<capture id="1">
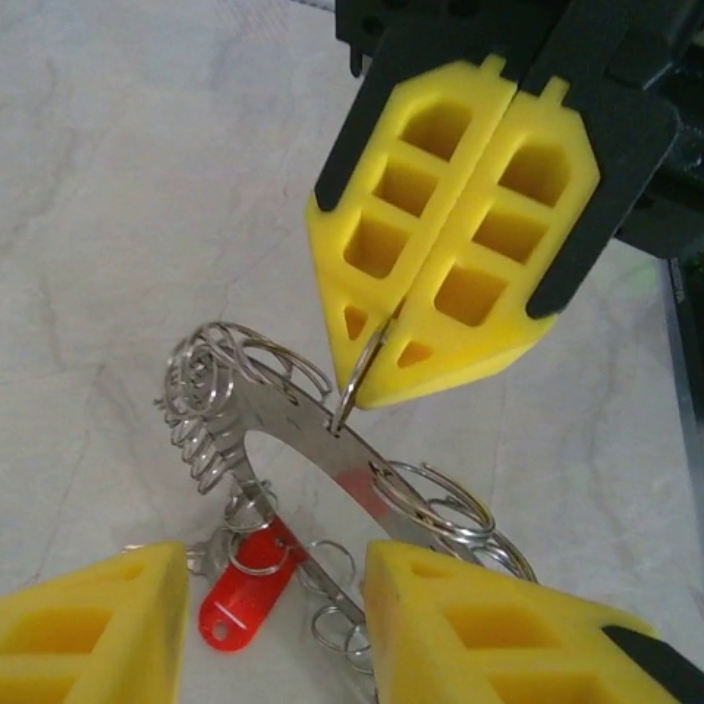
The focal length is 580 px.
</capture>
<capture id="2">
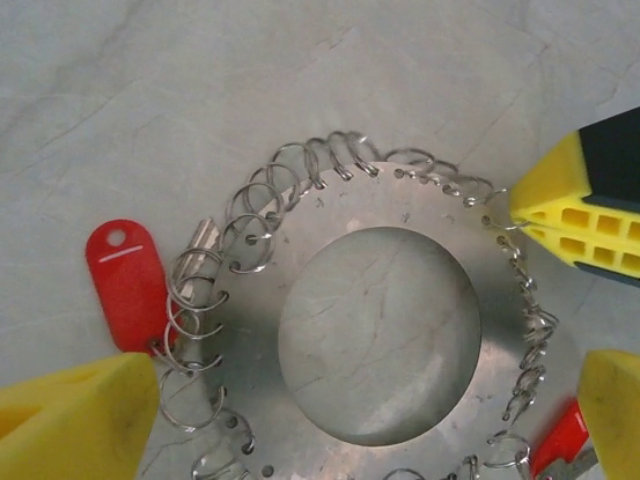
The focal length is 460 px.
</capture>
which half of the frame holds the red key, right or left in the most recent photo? left
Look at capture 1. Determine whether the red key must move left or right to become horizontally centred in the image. right
